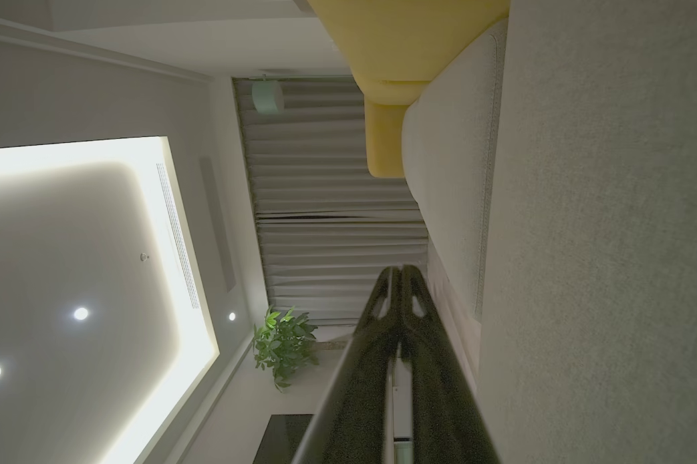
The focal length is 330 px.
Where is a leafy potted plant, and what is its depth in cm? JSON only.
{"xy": [285, 339], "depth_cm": 338.4}
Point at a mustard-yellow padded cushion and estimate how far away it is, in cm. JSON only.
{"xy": [383, 115], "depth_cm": 259.4}
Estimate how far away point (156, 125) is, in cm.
267.0
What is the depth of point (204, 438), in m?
2.73
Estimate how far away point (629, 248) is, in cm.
16.6
